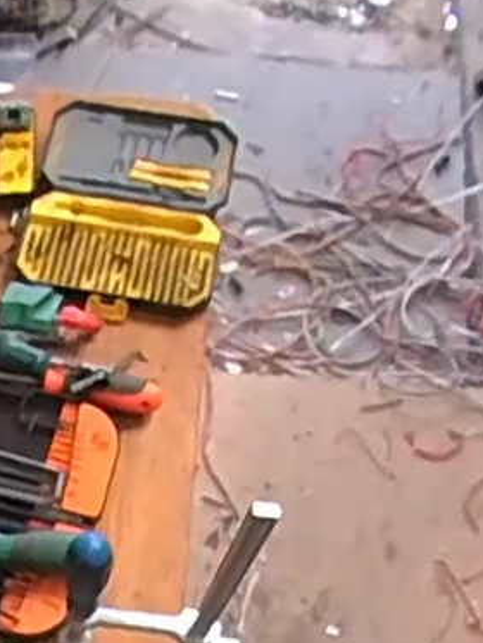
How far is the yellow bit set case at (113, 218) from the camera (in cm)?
100.6
